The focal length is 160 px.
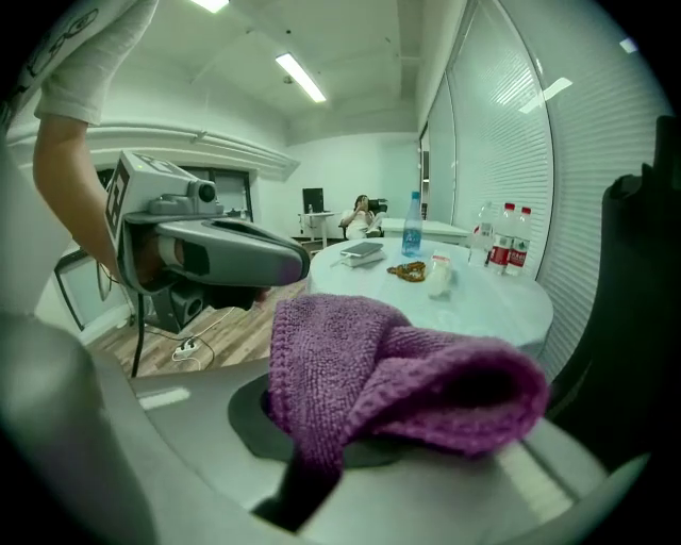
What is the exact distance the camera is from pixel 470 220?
97.8cm

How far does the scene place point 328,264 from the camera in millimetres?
494

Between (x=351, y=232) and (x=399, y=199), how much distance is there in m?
1.72

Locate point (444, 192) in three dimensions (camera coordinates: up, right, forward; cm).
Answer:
(83.0, 118.5, 150.7)

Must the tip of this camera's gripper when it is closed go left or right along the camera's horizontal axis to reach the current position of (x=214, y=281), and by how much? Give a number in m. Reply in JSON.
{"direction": "left", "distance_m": 0.067}

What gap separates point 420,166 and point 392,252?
3.21 m

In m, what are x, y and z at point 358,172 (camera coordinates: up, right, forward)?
(1.989, 0.428, 3.120)

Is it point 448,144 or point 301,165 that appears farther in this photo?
point 301,165

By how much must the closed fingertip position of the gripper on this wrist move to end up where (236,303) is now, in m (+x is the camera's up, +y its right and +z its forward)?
(0.017, -0.090, 0.031)

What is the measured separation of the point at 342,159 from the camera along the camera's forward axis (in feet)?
10.16

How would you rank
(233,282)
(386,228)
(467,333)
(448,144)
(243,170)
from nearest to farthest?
(233,282) → (467,333) → (386,228) → (448,144) → (243,170)

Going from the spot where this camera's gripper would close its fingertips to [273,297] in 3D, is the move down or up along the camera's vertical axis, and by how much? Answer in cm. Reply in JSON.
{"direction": "down", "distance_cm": 28.6}

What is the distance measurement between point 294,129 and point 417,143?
2.81 meters

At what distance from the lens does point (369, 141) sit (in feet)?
9.21

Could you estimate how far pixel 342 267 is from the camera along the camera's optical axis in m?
0.47

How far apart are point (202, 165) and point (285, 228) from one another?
7.867 feet

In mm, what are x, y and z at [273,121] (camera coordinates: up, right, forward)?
(3170, -1399, 2667)

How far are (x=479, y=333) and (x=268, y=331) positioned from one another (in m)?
1.32

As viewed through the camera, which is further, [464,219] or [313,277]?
[464,219]

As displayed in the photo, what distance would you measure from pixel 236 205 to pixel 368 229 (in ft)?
9.08

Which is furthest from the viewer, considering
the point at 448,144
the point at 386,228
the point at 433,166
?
the point at 433,166

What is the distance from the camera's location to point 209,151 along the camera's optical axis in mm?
1785

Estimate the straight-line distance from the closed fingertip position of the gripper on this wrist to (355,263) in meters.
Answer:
0.37

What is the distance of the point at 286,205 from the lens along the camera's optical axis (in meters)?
3.84

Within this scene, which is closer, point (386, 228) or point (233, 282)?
point (233, 282)

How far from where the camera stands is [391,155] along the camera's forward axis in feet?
9.23

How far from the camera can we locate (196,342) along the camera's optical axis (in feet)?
3.23
